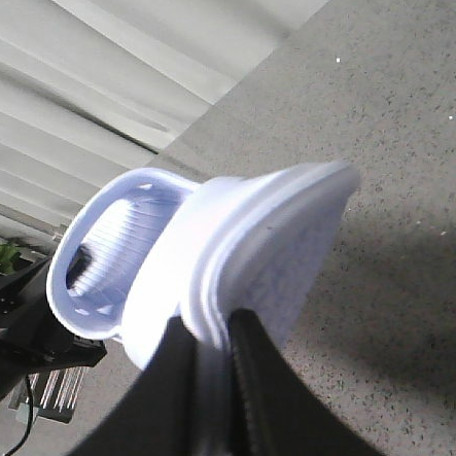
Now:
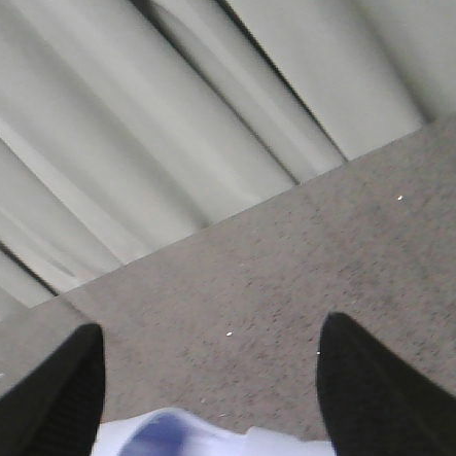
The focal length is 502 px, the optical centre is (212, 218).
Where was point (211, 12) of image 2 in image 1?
out of view
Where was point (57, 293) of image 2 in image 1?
[157, 152]
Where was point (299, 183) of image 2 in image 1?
out of view
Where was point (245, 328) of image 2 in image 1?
[356, 122]
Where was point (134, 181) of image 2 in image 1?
[199, 5]
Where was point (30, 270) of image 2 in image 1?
[126, 135]
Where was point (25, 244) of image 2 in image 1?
[113, 110]
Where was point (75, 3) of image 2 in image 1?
out of view
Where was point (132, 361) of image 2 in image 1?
hidden
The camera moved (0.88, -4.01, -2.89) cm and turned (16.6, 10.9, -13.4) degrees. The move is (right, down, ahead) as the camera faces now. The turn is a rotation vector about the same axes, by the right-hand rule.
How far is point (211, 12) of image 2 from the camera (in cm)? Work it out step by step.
Match in image 1: out of view, so can't triangulate
Depth by eye ≈ 54.1 cm
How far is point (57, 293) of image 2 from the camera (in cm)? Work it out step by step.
Match in image 1: (157, 152)
Lens distortion: small
Without the rotation = (157, 152) rotated by (-16.6, -10.9, 13.4) degrees = (58, 275)
Parallax in y = 275 - 293 = -18 px
Pixels from centre = 275 - 218 = 57 px
Depth = (focal length × move down - pixels from centre × move ahead) / parallax = (502 × (-4.01) - 57 × (-2.89)) / (-18) = (-2013.02 - (-164.73)) / (-18) = -1848.29 / (-18) = 102.7 cm
